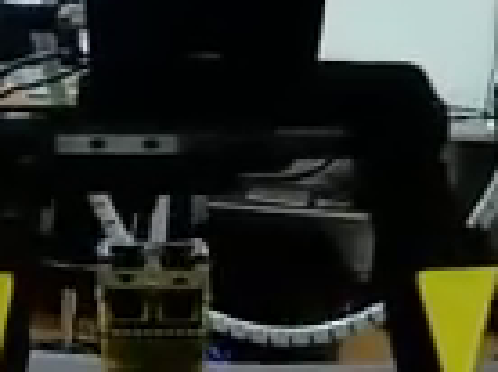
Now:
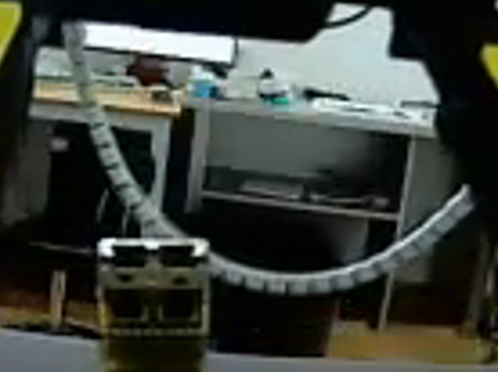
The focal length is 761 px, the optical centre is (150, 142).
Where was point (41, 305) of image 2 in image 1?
[53, 323]
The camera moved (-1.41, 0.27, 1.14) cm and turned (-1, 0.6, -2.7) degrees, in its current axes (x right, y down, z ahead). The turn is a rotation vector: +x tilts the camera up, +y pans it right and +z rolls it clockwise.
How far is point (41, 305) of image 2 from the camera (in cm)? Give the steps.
In image 1: (53, 323)
Lens distortion: small
Without the rotation = (53, 323) rotated by (1, -0.6, 2.7) degrees = (37, 304)
Parallax in x = 37 - 41 = -4 px, too small to triangulate
Estimated depth: about 263.1 cm
